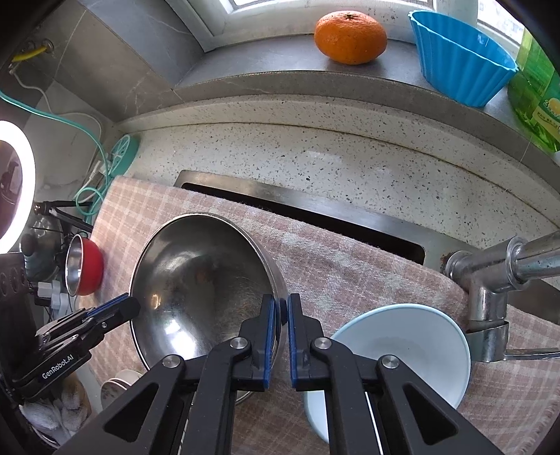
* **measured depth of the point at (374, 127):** 8.6 in.
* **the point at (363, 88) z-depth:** 7.2 in.
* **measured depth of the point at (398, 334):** 4.3 in.
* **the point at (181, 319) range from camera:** 6.5 in.
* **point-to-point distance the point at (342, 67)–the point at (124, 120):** 21.7 in.
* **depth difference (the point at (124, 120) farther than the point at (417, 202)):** 8.7 in.
